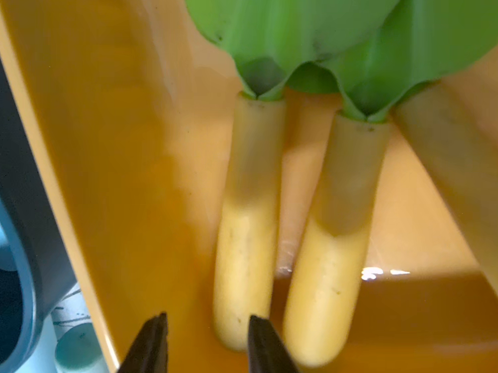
- To tow the yellow handle at x=330, y=260 further from the centre of the photo, which side of it should the rope be tied to, right or left?
- Right.
- Suppose a light puff of air blows the yellow handle at x=330, y=260 slightly toward the camera's left. Do the yellow handle at x=330, y=260 and the wooden handle at x=247, y=242 end up closer together or further apart?
- Closer together.
